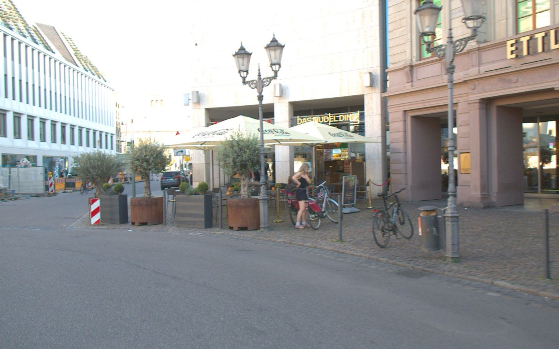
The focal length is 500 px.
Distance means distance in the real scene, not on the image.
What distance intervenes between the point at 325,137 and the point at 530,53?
6494 mm

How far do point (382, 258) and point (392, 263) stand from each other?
0.44 meters

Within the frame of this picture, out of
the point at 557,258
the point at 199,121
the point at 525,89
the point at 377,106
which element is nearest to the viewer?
the point at 557,258

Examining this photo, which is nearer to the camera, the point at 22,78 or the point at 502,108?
the point at 502,108

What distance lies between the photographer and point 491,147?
634 inches

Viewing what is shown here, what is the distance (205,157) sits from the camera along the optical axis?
24492mm

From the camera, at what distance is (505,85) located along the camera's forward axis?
49.5 ft

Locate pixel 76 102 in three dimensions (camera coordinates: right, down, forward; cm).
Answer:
(-2379, -803, 5850)

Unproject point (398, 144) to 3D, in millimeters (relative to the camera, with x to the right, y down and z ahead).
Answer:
(4562, -1118, 19213)

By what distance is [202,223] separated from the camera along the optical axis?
13402mm

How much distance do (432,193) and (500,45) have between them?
20.2 feet

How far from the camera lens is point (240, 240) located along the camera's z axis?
10.9m

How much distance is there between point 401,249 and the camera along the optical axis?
9.48m

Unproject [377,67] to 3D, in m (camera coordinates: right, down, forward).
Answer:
(3.99, -4.17, 20.35)

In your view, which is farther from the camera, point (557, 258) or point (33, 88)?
point (33, 88)

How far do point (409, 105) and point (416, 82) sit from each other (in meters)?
0.85

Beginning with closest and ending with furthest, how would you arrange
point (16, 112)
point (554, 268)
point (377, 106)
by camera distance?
point (554, 268) → point (377, 106) → point (16, 112)

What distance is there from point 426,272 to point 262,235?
456 cm

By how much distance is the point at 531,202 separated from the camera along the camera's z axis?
655 inches

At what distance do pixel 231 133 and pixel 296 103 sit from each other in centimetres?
1010

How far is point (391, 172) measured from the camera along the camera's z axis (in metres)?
19.5

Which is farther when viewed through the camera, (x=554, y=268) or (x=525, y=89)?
(x=525, y=89)

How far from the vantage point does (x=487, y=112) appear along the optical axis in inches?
636
